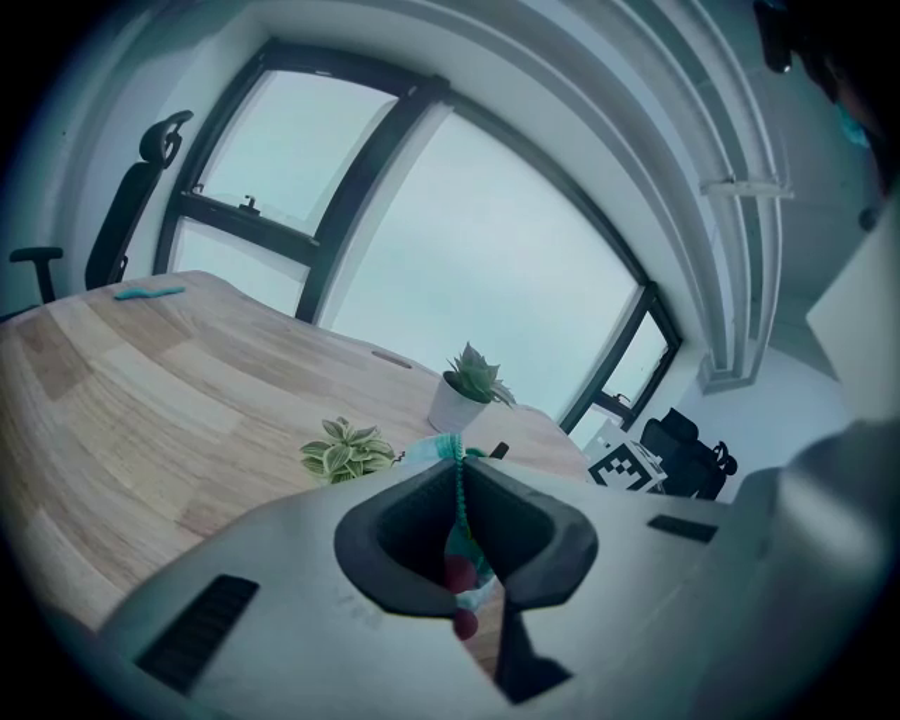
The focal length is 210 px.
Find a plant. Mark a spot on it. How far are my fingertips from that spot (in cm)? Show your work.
Where the fingertips would meet: at (468, 455), depth ~ 11.0 cm
Plant: at (473, 378), depth ~ 38.2 cm
Forward = object depth - fingertip depth = 38.2 - 11.0 = 27.2 cm
Right of the fingertips ~ 2.6 cm
Down from the fingertips ~ -1.4 cm
Straight-line distance = sqrt(forward**2 + right**2 + down**2) = sqrt(27.2**2 + 2.6**2 + (-1.4)**2) = 27.4 cm
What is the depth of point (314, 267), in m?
0.675
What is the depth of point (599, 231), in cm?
94.4
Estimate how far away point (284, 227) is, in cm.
62.4
